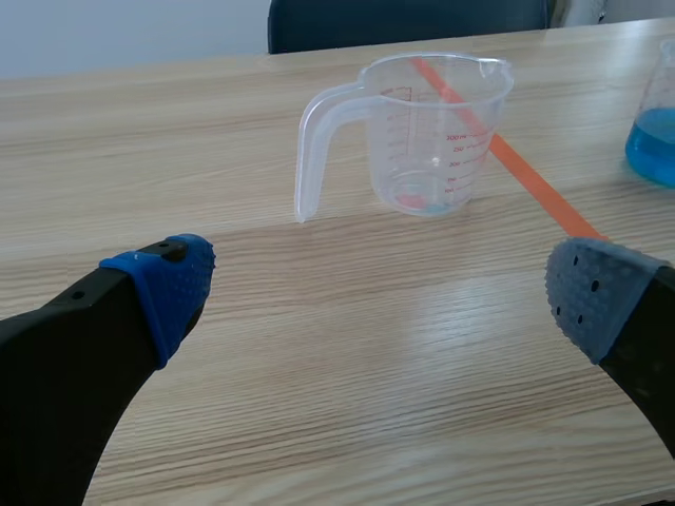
Q1. For this image, determine the depth of the table @ (316, 402).
A1. 190mm, roughly.

Q2. In this picture, how far from the camera is pixel (371, 375)?
A2. Depth: 199mm.

Q3. camera to pixel (333, 153) distance pls
A3. About 362mm from the camera.

